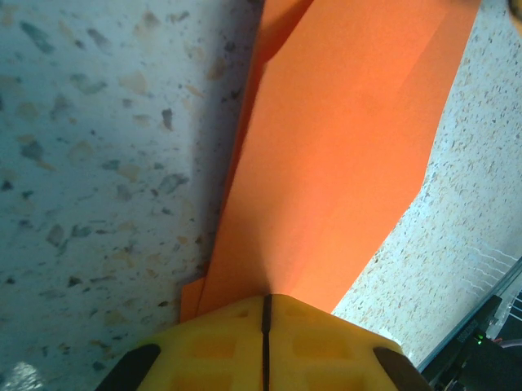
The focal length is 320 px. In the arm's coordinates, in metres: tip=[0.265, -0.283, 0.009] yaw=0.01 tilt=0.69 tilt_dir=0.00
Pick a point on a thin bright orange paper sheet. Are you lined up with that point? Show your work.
Thin bright orange paper sheet: pixel (351, 81)
Spot straight below the gripper: (262, 308)
Offset right in the picture ≈ 0.024 m
Offset up in the picture ≈ 0.062 m
Picture right, in the arm's axes = (cos(yaw), sin(yaw)) = (cos(0.01), sin(0.01)) = (1.000, 0.010)
Picture up, in the arm's axes = (-sin(yaw), cos(yaw)) = (-0.010, 1.000)
Move = offset right × picture right + offset up × picture up = 0.024 × (1.000, 0.010) + 0.062 × (-0.010, 1.000) = (0.023, 0.062) m
Target = tip + move = (0.265, -0.283) + (0.023, 0.062) = (0.288, -0.221) m
Length of the move = √(0.023² + 0.062²) = 0.066 m
Lined up (within 0.02 m)? 0.066 ≥ 0.02, so no
